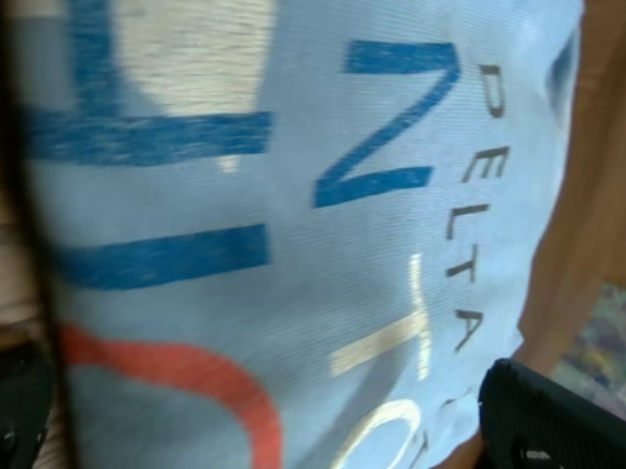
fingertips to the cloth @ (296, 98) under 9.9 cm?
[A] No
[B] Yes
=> B
